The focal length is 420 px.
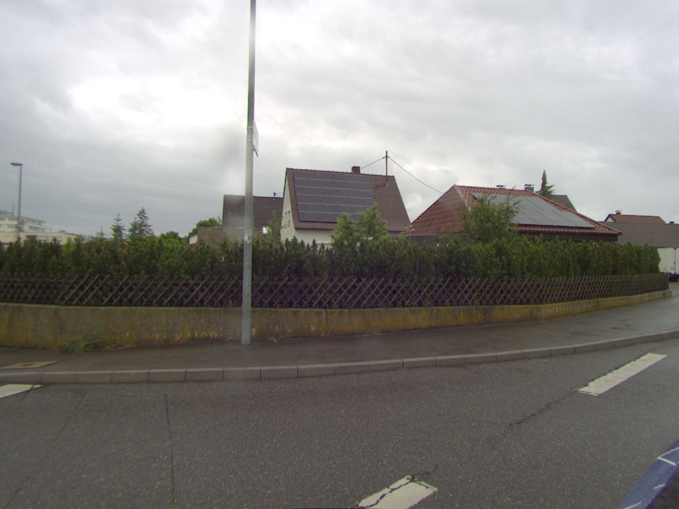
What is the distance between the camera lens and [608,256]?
12.0 m

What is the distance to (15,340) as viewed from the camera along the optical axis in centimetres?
798

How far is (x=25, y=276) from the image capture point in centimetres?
832

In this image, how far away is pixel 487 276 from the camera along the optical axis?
947 cm

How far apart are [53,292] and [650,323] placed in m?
11.9

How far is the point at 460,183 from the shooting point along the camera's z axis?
22.4 metres

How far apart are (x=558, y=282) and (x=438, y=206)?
1340 centimetres

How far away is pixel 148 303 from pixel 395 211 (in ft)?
87.5

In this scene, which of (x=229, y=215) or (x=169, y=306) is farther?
(x=229, y=215)

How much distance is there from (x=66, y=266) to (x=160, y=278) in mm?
2025

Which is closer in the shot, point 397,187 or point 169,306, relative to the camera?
point 169,306

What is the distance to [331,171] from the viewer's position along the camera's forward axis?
34.3 m

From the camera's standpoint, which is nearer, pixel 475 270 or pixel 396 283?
pixel 396 283

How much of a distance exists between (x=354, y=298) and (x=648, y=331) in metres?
5.45

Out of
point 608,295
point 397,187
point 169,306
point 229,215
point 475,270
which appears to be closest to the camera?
point 169,306

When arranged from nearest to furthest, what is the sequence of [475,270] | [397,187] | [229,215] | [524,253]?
1. [475,270]
2. [524,253]
3. [397,187]
4. [229,215]

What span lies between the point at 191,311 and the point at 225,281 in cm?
81

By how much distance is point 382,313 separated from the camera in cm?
813

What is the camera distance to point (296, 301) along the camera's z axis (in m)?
7.83

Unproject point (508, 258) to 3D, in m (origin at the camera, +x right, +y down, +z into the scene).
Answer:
(3.80, 0.08, 9.54)

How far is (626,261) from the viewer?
12621mm

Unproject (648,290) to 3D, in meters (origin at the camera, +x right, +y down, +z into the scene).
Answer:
(9.97, 1.11, 13.78)

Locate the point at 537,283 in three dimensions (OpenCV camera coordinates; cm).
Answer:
(440, 62, 944)
